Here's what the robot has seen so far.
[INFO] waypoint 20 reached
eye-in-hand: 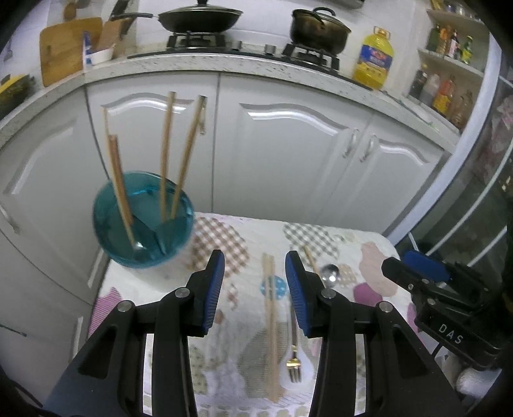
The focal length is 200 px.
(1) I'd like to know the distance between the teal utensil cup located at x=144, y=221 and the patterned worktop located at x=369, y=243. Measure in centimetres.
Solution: It's about 42.5 cm.
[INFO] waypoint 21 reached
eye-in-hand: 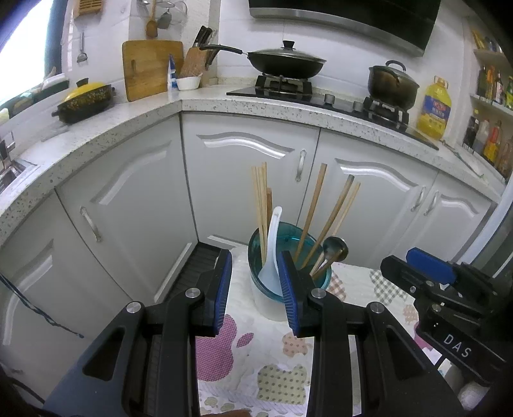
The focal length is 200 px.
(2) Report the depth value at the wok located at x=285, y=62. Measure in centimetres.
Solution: Its depth is about 55.6 cm.
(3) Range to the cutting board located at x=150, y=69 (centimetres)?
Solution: About 61.3 cm from the camera.
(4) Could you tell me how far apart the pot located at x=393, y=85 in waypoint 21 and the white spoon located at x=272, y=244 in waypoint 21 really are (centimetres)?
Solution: About 73.2 cm, straight-line.
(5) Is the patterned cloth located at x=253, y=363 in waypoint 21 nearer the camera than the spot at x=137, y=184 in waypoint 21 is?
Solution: Yes.
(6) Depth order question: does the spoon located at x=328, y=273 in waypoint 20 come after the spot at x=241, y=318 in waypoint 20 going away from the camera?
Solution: Yes.
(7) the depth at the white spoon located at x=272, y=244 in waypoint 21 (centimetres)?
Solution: It's roughly 26.8 cm from the lens.
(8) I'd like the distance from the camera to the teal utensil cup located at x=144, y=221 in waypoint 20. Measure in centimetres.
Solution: It's about 22.8 cm away.
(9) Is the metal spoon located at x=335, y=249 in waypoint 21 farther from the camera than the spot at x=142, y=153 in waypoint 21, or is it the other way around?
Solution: It's the spot at x=142, y=153 in waypoint 21.
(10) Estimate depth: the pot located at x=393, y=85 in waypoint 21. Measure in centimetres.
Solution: 48.0 cm, roughly.
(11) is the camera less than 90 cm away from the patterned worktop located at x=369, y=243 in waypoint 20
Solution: Yes.
